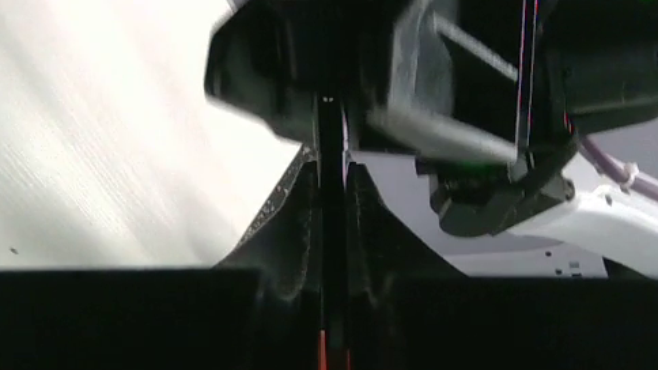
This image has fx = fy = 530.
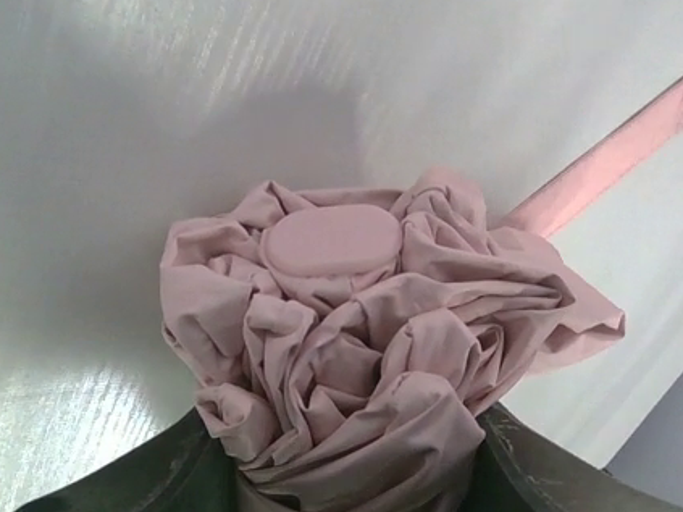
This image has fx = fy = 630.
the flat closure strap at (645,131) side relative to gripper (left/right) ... right
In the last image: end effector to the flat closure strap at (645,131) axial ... 11.3 centimetres
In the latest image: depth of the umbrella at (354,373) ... 10.5 centimetres
